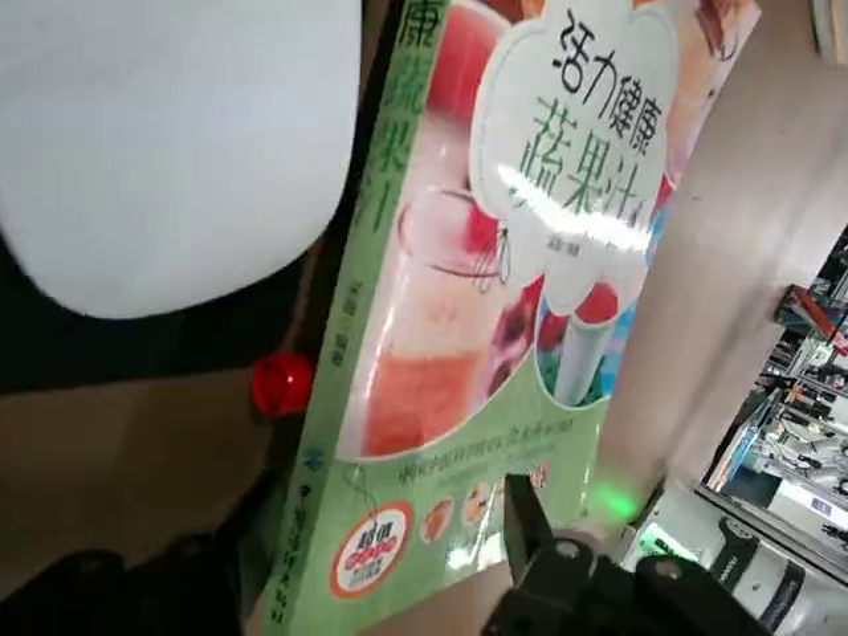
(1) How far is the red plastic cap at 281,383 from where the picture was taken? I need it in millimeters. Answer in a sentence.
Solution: From the lens, the red plastic cap at 281,383 is about 129 millimetres away.
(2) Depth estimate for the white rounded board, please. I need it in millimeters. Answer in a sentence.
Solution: From the viewpoint of this photo, the white rounded board is 72 millimetres away.
